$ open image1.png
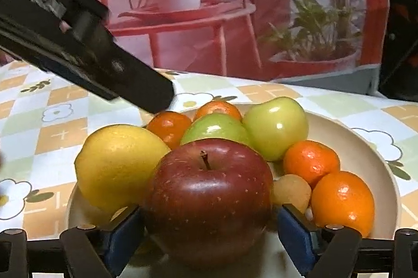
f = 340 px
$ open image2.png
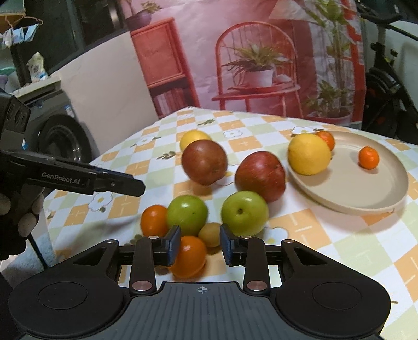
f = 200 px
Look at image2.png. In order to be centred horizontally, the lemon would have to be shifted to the left.
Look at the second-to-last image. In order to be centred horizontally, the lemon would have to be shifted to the right.
